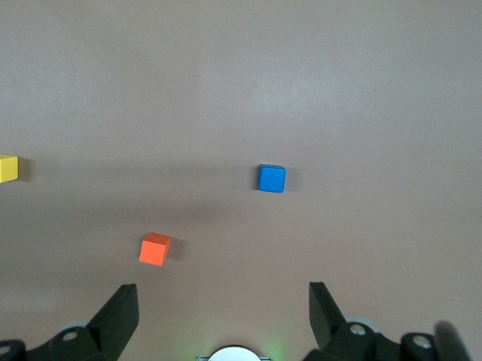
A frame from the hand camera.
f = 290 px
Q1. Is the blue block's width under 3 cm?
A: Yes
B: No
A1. B

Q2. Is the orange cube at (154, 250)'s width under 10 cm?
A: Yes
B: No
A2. A

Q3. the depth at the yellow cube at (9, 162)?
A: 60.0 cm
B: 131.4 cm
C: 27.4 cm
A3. A

